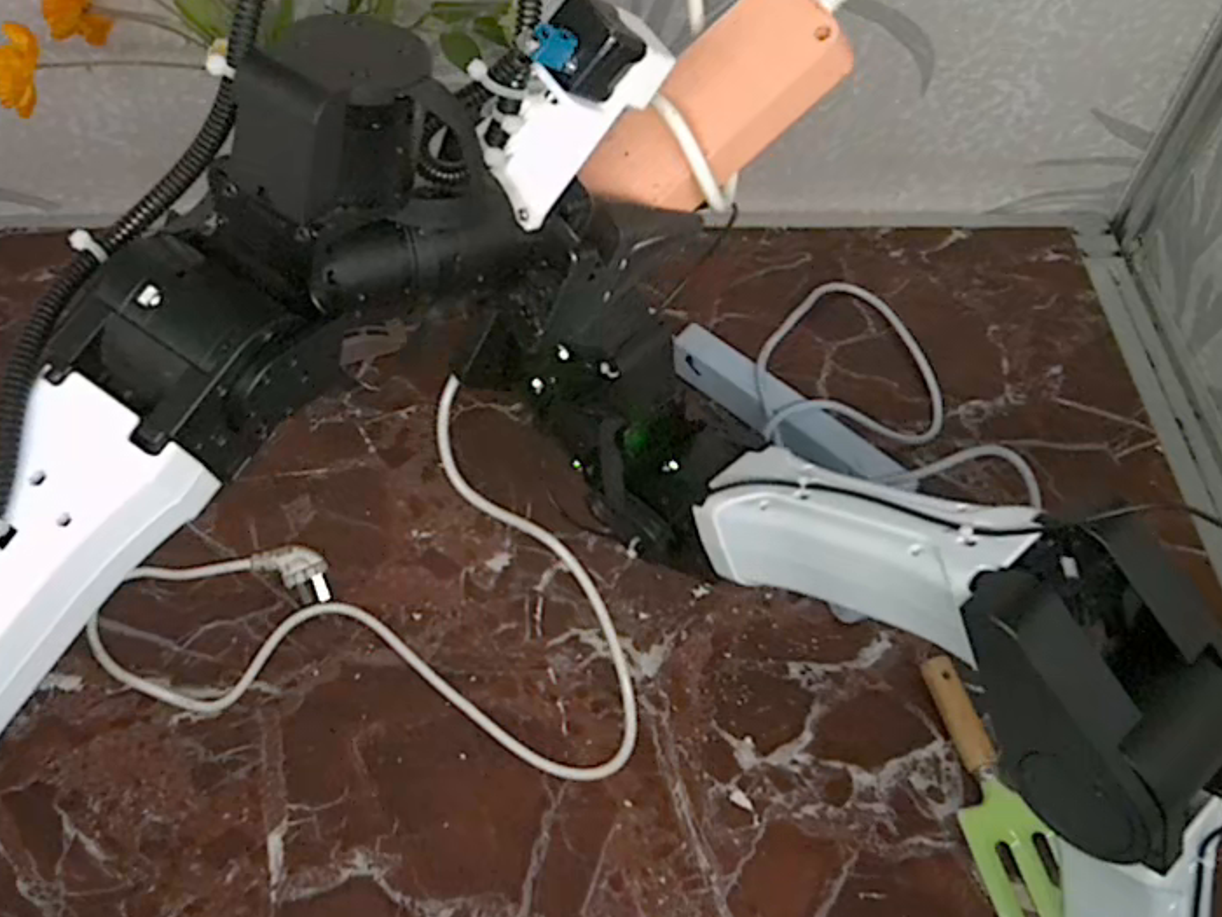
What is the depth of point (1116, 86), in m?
1.162
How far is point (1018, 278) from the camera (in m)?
1.196
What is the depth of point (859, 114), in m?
1.183
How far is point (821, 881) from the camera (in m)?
0.848
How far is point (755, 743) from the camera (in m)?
0.914
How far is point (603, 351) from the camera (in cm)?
68.8
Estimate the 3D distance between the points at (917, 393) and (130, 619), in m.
0.678
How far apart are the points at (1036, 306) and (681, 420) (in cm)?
58.8
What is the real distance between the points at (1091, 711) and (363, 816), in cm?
52.0
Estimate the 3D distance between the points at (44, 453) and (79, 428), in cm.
1.4
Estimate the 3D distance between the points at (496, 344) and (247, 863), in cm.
38.8
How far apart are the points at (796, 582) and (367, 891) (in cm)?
39.0
